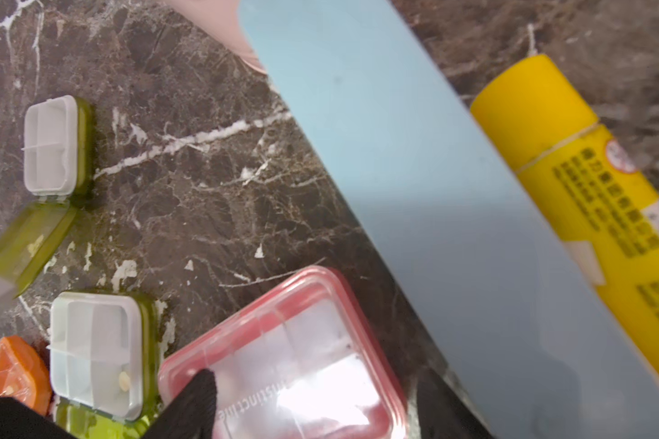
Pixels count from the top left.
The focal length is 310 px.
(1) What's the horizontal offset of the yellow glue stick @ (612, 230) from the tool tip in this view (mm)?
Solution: Right 73 mm
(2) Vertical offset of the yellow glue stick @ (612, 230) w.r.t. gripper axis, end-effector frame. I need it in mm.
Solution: Up 51 mm
